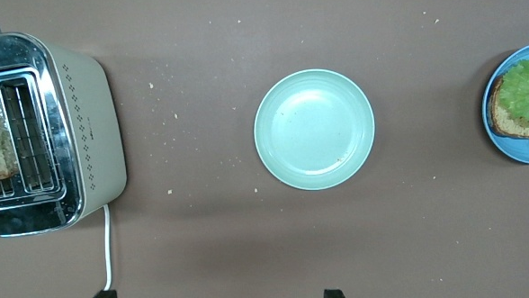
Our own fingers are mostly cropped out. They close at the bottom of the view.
(1) What left-right shift would put the TCP in line with the toaster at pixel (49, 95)? A rough figure will do. Answer in a sentence.
Solution: The left-right offset of the toaster with respect to the end effector is 222 mm left.
(2) Along the line the hand is pointing, how far ahead of the fingertips does the toaster lie? A rough figure will do. Answer in a sentence.
Solution: Counting only the direction the gripper points, the toaster is ahead of the jaw tips by 260 mm.
(3) How far is the toaster displaced vertically from the end effector's aim, in the end effector frame? A rough figure will do. Answer in a sentence.
Solution: In the gripper frame, the vertical correction needed to align with the toaster is 123 mm up.
